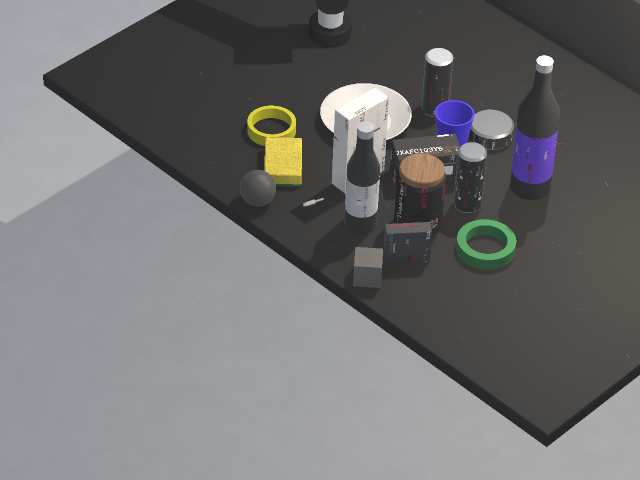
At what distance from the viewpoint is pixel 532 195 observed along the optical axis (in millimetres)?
4605

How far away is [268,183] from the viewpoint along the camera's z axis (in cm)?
453.9

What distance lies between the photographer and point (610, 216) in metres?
4.59

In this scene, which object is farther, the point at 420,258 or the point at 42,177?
the point at 42,177

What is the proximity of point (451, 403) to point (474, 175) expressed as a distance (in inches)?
30.43

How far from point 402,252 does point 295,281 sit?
952mm

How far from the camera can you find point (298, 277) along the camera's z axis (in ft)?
17.71

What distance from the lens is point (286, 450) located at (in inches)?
197.99

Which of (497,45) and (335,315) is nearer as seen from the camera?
(497,45)

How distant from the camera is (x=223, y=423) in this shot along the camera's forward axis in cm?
507.8

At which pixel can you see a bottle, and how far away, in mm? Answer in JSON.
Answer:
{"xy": [362, 183], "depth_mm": 4448}

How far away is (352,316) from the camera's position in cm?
531.5

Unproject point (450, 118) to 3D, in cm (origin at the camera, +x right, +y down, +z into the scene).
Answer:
(24.7, -23.0, 470.7)

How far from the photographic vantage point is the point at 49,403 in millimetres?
5104

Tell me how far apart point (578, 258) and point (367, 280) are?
0.39 meters

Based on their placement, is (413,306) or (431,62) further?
(431,62)

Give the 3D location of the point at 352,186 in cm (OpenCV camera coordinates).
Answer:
(5.8, -9.6, 446.2)

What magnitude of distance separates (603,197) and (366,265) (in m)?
0.51
